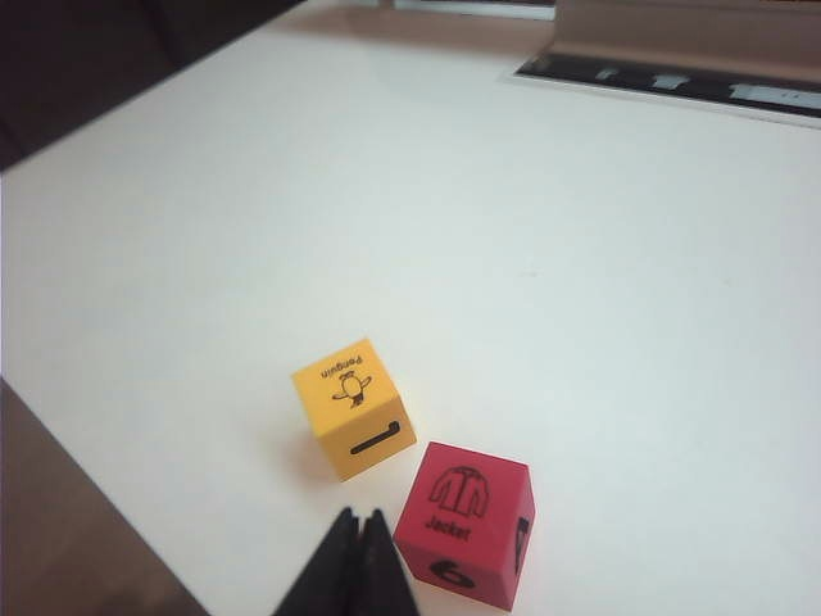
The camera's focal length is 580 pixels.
**is the yellow cube seen at (352, 403) down or up from the red-pink block seen at (466, 522) in the frame**
Up.

**Is the yellow cube seen at (352, 403) too wide to fit in a gripper that opens to 90 millimeters? Answer yes or no.**
No.

